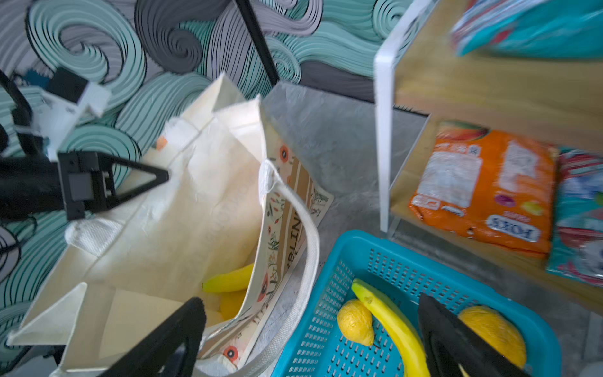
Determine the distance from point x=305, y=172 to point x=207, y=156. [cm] 16.4 cm
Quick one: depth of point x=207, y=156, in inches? 12.1 in
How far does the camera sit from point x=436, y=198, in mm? 254 mm
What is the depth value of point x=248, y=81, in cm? 75.3 cm
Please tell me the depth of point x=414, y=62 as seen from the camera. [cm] 15.0 cm
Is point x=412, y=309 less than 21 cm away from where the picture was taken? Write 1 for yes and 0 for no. 0
